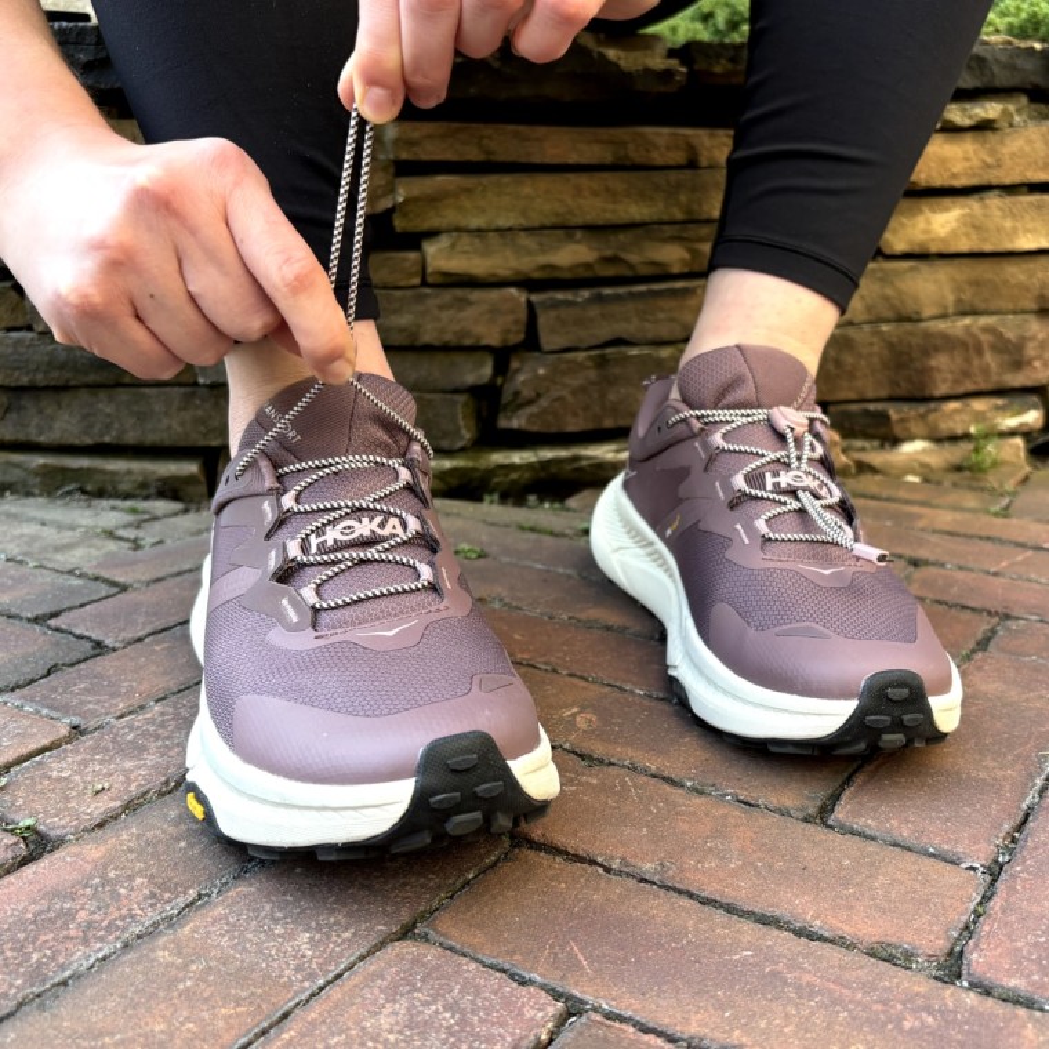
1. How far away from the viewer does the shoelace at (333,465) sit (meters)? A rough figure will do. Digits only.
0.56
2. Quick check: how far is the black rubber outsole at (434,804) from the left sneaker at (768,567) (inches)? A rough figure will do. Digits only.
7
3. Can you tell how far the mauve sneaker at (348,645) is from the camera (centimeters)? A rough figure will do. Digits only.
50
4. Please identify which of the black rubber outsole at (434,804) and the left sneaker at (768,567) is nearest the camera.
black rubber outsole
